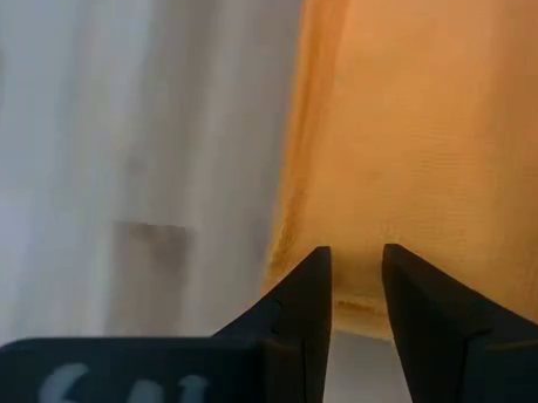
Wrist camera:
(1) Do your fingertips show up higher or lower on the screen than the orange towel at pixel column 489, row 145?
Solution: In the camera image, the fingertips appear lower than the orange towel at pixel column 489, row 145.
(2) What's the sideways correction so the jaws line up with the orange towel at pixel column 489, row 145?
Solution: 3.9 cm to the right.
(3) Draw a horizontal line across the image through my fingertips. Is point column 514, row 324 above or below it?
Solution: Point column 514, row 324 appears below the fingertips in the image.
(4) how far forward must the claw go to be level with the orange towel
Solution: 1.2 cm forward.
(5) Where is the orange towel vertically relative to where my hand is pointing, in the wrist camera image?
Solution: About 3.2 cm up.
